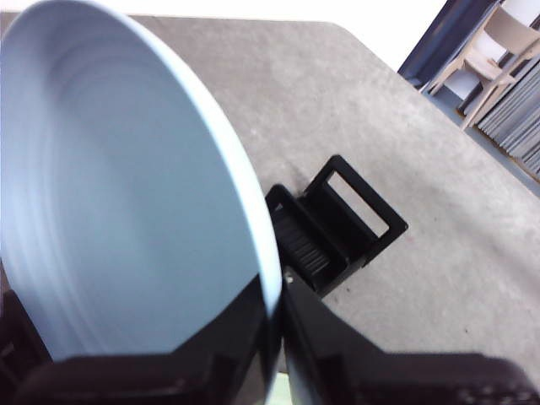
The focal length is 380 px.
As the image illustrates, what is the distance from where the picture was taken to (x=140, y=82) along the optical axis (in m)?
0.147

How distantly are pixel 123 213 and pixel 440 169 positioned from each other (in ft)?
2.150

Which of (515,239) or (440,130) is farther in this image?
(440,130)

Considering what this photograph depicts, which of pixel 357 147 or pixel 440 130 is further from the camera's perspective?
pixel 440 130

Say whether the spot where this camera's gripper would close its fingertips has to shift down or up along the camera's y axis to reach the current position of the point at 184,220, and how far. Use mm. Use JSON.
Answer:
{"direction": "up", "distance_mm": 20}

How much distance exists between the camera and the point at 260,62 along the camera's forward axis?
2.225 feet

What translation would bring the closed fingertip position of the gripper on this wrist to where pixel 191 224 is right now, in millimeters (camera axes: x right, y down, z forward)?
(-34, -18, 23)

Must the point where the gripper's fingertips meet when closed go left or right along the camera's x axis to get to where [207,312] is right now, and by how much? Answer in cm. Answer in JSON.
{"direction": "left", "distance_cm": 2.8}

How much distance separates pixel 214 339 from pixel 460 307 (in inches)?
19.21

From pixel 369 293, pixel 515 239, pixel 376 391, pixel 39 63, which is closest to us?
pixel 376 391

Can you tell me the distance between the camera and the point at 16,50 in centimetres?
16.7

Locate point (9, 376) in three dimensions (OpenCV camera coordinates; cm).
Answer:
(-16.7, 10.9, 23.9)

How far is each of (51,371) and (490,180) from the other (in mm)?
857

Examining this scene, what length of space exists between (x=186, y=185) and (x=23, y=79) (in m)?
0.098

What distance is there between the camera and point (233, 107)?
56.2 centimetres

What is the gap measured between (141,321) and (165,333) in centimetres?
1.7

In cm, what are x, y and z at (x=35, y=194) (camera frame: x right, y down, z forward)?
(-13.0, -0.5, 20.7)

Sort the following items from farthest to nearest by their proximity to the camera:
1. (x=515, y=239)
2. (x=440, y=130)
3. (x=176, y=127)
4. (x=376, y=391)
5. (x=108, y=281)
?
(x=440, y=130), (x=515, y=239), (x=108, y=281), (x=176, y=127), (x=376, y=391)

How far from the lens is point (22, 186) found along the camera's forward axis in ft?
0.676

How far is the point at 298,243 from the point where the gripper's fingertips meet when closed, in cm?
23.7

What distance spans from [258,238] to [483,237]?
62.3 cm

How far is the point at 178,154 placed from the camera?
14.9cm

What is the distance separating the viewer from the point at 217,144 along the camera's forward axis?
10.5 cm

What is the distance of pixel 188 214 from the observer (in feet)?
0.508

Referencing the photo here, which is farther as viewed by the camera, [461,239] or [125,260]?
[461,239]

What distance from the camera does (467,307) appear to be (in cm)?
49.8

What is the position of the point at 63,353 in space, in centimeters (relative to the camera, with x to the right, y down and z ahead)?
(-12.1, 8.6, 21.8)
